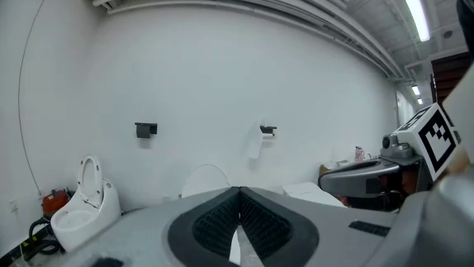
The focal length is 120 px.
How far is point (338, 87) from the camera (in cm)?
150.0
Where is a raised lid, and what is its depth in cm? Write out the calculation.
Pixel: (205, 181)
Endpoints: (184, 183), (224, 173)
Size in pixels = √((224 - 184)² + (183 - 173)²) = 41 px
Real size ≈ 28.5 cm
Depth = focal length · real size / size in pixels = 120 · 28.5 / 41 = 83.4 cm
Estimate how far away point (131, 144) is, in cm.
98.8
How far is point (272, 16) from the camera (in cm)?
125.6
